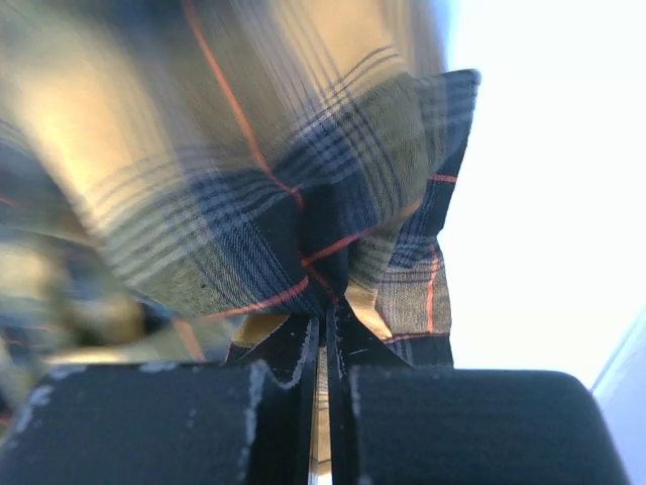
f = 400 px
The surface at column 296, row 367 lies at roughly 7.1 centimeters from the camera.
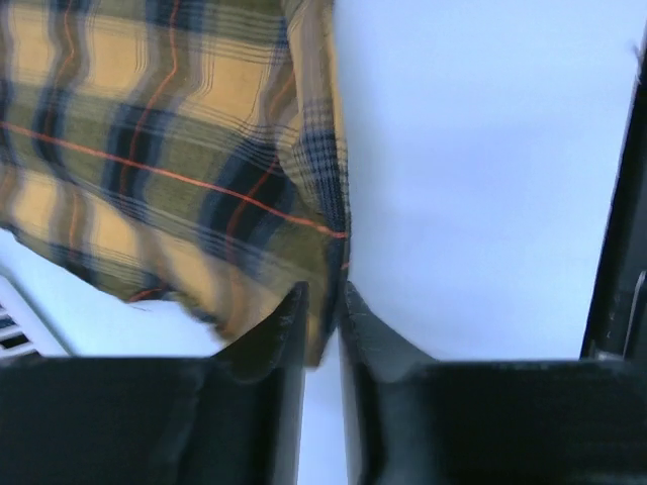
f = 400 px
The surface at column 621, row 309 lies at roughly 18.6 centimeters from the camera.
